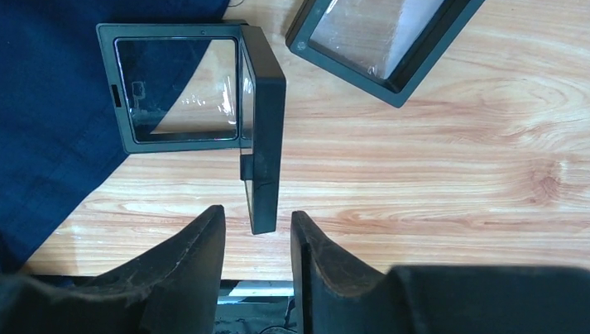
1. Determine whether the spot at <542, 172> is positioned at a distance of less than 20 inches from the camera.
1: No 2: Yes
2
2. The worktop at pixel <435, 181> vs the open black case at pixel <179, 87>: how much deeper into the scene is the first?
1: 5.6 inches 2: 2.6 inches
2
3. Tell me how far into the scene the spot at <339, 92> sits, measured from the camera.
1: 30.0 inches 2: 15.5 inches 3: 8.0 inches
3
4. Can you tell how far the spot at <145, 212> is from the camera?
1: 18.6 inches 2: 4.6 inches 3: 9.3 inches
3
